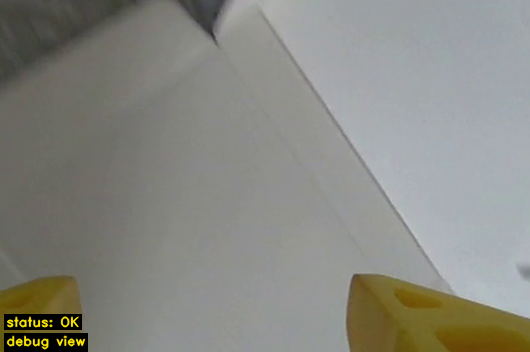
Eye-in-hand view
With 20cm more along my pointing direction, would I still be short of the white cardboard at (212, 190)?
no
